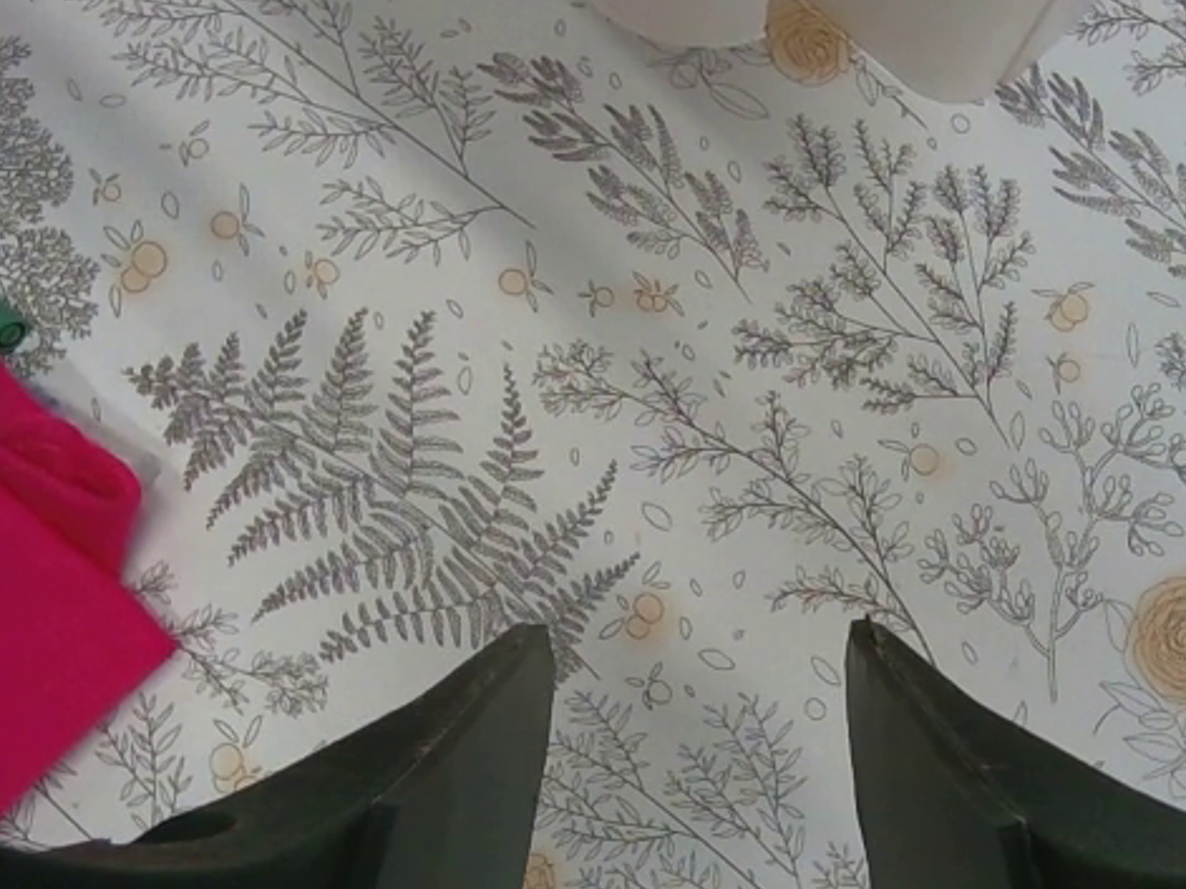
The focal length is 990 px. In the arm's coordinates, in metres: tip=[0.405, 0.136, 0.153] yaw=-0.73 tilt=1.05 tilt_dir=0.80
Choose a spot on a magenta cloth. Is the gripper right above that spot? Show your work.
Magenta cloth: at (26, 640)
Where the gripper would land: (669, 672)
Error right in the picture ≈ -0.173 m
Error up in the picture ≈ 0.007 m
Picture right, in the arm's axes = (cos(yaw), sin(yaw)) = (cos(-0.73), sin(-0.73)) = (0.745, -0.667)
Picture up, in the arm's axes = (-sin(yaw), cos(yaw)) = (0.667, 0.745)
Move = error right × picture right + error up × picture up = -0.173 × (0.745, -0.667) + 0.007 × (0.667, 0.745) = (-0.124, 0.121) m
Target = tip + move = (0.405, 0.136) + (-0.124, 0.121) = (0.281, 0.257) m
Distance to move = √((-0.124)² + 0.121²) = 0.173 m
Lined up (within 0.02 m)? 0.173 ≥ 0.02, so no
